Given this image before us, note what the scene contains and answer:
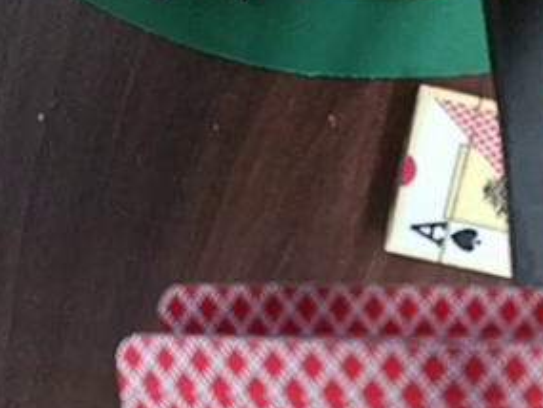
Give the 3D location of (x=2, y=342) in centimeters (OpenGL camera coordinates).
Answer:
(-15.2, -7.2, -33.4)

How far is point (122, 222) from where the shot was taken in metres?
0.295

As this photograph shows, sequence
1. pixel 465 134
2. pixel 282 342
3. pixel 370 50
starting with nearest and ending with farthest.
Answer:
1. pixel 282 342
2. pixel 465 134
3. pixel 370 50

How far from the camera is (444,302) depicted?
6.7 centimetres

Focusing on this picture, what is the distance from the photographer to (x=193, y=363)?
6.2 cm

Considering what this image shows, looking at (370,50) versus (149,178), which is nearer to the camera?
(370,50)

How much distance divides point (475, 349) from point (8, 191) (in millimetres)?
297

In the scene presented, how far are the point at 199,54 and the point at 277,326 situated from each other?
0.214 metres

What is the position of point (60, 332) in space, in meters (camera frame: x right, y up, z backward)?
(-0.112, -0.064, -0.320)

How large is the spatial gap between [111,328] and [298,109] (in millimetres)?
143

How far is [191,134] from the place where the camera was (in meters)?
0.275

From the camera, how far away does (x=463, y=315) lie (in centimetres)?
6.6

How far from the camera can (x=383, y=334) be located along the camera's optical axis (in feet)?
0.218

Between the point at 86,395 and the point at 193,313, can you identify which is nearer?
the point at 193,313

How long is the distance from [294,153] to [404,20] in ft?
0.231

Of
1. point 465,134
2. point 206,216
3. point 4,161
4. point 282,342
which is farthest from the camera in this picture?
point 4,161

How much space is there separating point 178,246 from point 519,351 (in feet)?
0.805

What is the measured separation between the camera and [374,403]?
5.7cm

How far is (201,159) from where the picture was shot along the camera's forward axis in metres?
0.277

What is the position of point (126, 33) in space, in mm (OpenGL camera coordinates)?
(-65, 75, -273)

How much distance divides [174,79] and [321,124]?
67 millimetres

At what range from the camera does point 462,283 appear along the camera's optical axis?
258 mm

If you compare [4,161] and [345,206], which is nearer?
[345,206]
